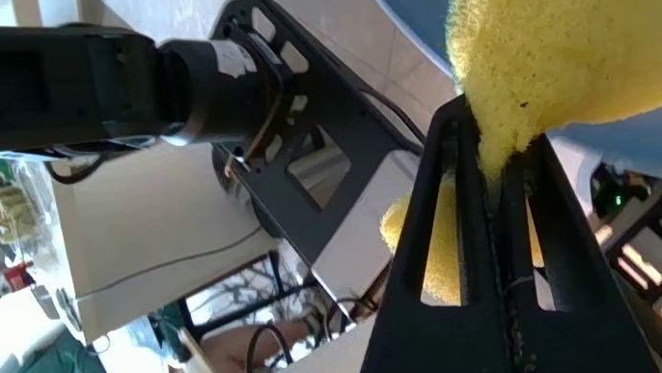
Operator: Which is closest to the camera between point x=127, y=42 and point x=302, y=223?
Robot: Point x=127, y=42
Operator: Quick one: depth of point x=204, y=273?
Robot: 1.84 m
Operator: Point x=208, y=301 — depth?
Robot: 2.25 m
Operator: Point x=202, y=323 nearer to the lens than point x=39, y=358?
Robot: Yes
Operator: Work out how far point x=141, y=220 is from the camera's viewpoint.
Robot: 1.89 m
